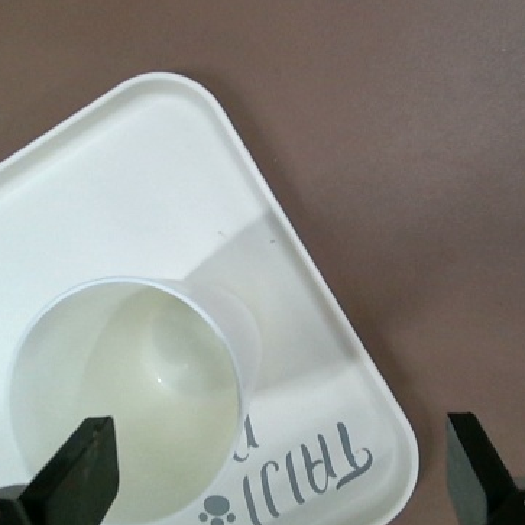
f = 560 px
depth at the cream bear-printed tray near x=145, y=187 ... 10 in.
TCP correction for the cream bear-printed tray ... Left: 3 in and up: 2 in.
the cup depth estimate ... 10 in.
left/right shift for the cup ... Left: 2 in.
